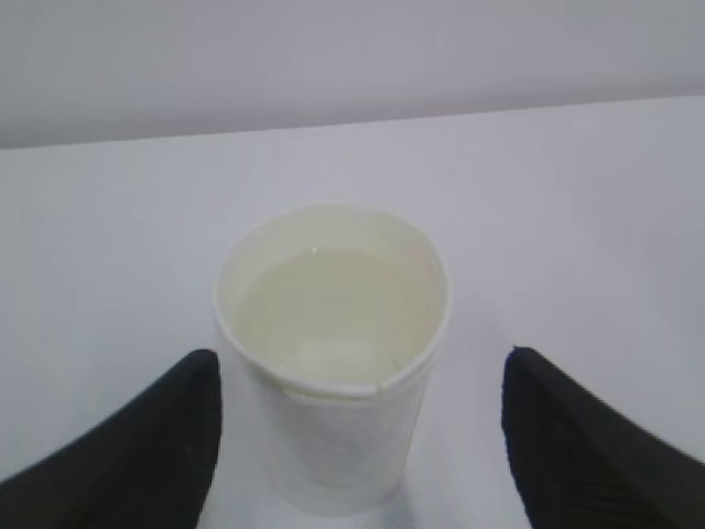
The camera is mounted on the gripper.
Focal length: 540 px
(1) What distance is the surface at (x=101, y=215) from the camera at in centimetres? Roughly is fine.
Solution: 33
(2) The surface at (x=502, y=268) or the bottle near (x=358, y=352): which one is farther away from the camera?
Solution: Can't see any bottle
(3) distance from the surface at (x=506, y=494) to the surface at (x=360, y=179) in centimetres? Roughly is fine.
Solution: 22
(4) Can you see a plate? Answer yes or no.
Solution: No
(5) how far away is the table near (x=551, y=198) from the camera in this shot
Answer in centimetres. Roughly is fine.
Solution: 35
